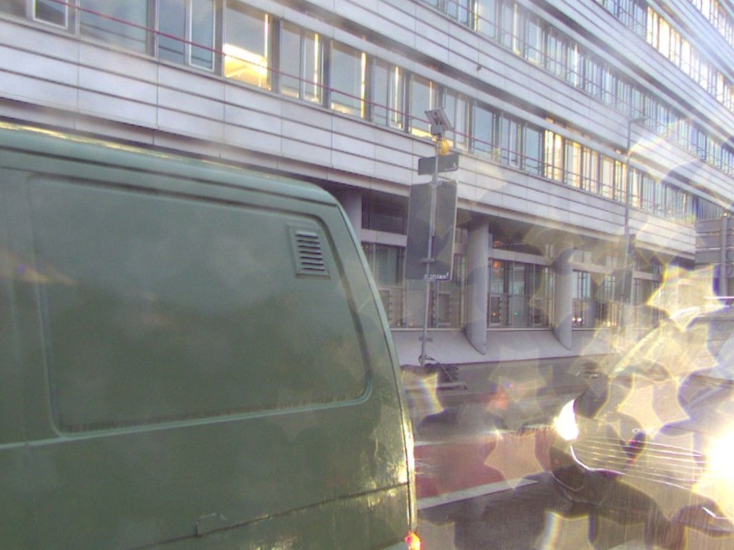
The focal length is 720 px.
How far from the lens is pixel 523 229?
2548 cm

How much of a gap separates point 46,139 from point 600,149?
92.0 feet

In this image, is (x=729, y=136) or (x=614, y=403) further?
(x=729, y=136)

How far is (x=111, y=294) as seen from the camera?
1358mm

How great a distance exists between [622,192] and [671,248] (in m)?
5.93

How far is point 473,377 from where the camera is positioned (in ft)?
58.7

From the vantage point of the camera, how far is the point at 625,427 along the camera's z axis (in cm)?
532

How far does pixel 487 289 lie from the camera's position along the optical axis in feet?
72.1

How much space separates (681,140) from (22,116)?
3594 centimetres

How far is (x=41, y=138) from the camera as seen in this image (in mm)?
1476

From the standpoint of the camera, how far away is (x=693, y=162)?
117ft

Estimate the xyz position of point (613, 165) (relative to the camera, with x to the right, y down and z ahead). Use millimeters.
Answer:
(9147, -3905, 29211)

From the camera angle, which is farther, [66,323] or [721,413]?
[721,413]

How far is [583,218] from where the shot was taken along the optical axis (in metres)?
26.0

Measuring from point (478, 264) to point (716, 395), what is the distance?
16.5m

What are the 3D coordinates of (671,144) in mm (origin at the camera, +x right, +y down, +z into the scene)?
(12679, -5236, 33066)

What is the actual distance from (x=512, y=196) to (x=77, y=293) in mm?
21564

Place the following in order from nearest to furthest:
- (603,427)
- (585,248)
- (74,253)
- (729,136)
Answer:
1. (74,253)
2. (603,427)
3. (585,248)
4. (729,136)

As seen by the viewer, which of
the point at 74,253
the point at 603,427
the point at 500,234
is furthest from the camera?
the point at 500,234

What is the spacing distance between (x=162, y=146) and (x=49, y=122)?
0.98 feet

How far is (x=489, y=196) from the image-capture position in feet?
69.4

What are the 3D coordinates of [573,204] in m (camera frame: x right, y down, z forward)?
(6.73, -2.22, 25.44)

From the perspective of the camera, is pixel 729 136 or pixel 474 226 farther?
pixel 729 136
